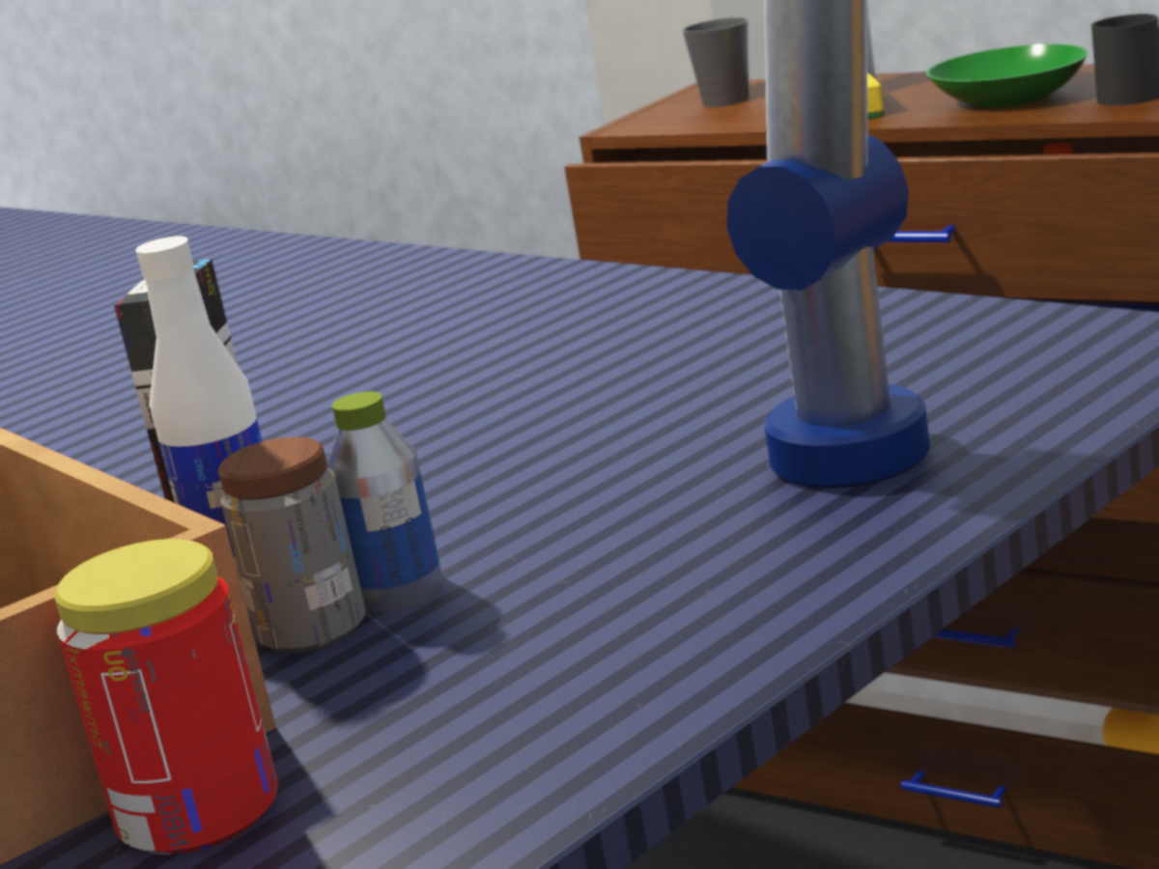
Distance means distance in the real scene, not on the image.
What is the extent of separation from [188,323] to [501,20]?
12.493 ft

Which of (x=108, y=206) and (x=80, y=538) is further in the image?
(x=108, y=206)

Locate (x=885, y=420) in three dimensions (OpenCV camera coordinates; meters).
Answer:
(0.193, -0.009, 1.205)

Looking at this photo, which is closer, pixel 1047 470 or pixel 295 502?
pixel 295 502

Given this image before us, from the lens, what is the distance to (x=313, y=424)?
1500 millimetres

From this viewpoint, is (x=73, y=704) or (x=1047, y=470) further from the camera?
(x=1047, y=470)

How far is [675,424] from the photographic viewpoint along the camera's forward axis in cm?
136.3

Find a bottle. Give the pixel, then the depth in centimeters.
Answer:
(383, 506), 112.3 centimeters

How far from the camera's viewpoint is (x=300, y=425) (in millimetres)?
1503

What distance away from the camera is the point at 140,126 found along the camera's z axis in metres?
5.701

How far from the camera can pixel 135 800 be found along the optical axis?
90.9 centimetres

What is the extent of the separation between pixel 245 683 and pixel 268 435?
58.6cm

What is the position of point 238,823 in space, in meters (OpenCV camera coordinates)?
(-0.165, 0.188, 0.922)

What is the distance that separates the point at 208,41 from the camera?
17.748 ft

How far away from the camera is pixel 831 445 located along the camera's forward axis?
1192mm

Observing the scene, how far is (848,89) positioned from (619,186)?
1.080 metres

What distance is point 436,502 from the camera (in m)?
1.299

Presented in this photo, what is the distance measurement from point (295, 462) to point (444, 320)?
0.644m
